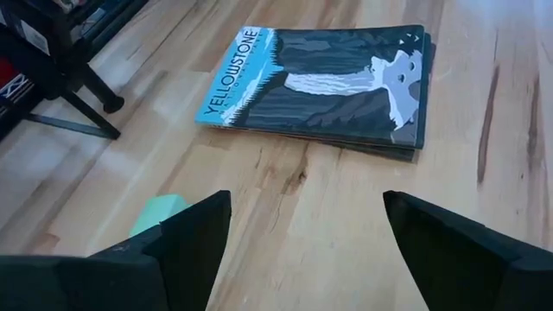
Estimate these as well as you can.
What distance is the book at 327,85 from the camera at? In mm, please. 291 mm.
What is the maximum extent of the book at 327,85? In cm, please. Looks like 23.6 cm.
